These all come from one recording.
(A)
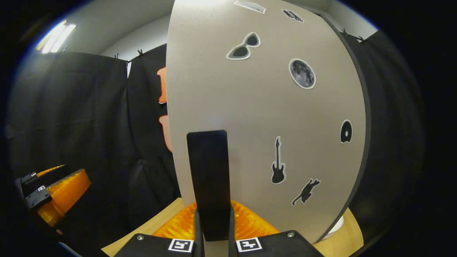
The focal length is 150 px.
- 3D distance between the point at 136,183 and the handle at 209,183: 105.8 cm.
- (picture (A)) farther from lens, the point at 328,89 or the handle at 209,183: The point at 328,89.
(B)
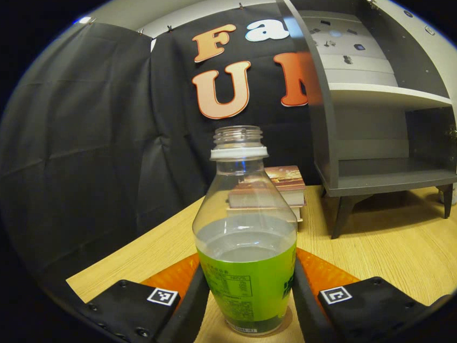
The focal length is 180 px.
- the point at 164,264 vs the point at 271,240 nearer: The point at 271,240.
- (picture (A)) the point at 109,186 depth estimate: 70.1 cm.
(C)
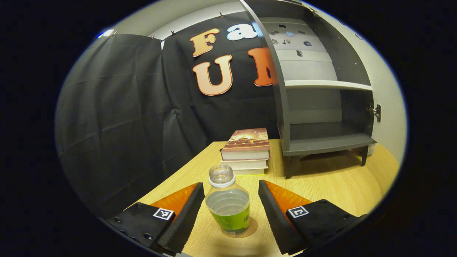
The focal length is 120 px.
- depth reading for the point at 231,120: 79.1 cm.
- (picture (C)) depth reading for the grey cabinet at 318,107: 41.9 cm.
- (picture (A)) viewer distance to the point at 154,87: 77.6 cm.
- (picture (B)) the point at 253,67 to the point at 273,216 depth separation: 53.4 cm.
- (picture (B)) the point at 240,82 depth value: 66.1 cm.
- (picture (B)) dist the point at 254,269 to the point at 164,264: 30.3 cm.
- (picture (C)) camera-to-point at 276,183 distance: 32.0 cm.
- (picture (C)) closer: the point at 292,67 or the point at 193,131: The point at 292,67.
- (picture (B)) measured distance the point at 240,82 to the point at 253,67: 10.1 cm.
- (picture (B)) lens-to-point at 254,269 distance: 7.5 cm.
